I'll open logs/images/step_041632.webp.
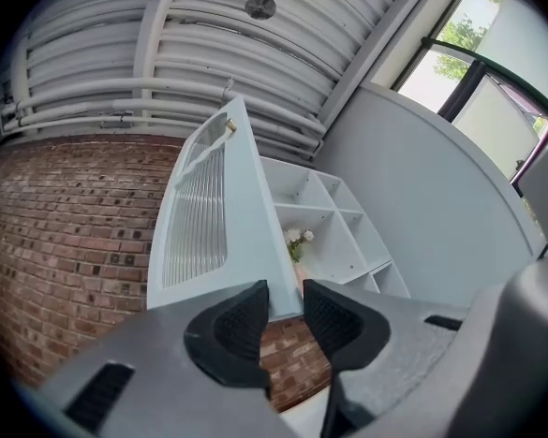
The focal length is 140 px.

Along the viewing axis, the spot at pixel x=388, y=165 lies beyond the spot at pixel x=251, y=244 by 0.731 metres.
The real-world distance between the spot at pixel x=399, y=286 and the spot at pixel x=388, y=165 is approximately 0.877 metres.
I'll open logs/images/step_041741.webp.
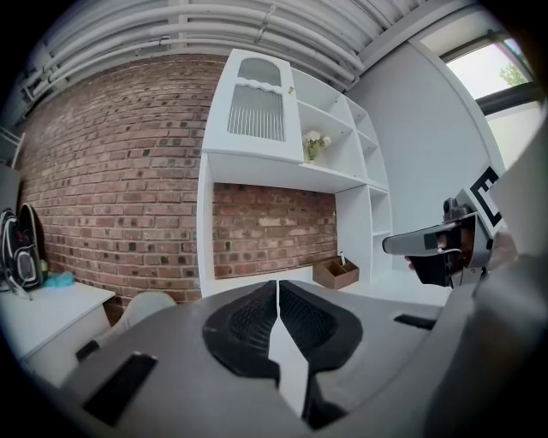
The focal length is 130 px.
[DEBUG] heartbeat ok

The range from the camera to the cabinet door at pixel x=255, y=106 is 0.354 metres.
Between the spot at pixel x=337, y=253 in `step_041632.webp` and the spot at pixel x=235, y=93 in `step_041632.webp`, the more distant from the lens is the spot at pixel x=235, y=93 in `step_041632.webp`.
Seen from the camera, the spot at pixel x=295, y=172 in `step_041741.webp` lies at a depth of 0.463 metres.
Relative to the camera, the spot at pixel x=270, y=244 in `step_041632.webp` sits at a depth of 0.128 metres.
